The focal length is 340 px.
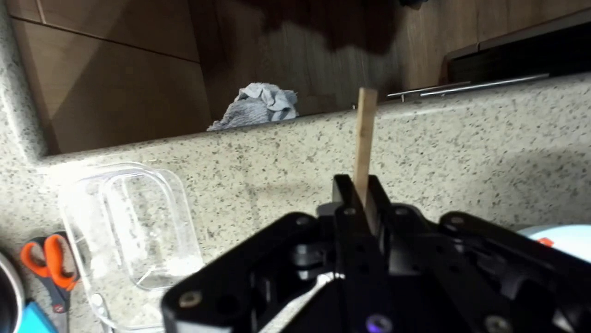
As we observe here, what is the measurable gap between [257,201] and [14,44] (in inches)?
14.44

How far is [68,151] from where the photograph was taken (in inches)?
19.35

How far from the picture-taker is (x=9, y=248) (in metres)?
0.449

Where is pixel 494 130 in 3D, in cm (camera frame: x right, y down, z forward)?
(21.5, -4.1, 37.2)

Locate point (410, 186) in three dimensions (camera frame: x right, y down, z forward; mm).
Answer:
(129, 22, 389)

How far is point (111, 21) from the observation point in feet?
2.143

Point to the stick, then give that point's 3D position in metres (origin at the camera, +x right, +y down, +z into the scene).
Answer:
(365,134), at (0.031, -0.015, 0.154)

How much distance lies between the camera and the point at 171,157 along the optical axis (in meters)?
0.409

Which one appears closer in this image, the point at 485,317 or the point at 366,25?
the point at 485,317

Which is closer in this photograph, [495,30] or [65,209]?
[65,209]

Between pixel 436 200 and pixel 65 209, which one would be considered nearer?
pixel 436 200

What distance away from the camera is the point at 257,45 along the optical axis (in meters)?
1.145

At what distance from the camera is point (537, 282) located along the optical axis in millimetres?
100

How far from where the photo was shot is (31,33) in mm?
462

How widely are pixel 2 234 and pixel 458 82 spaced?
3.706 ft

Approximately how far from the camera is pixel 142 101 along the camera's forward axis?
72.8 centimetres

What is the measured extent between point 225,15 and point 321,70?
14.42 inches

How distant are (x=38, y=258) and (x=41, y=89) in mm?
228
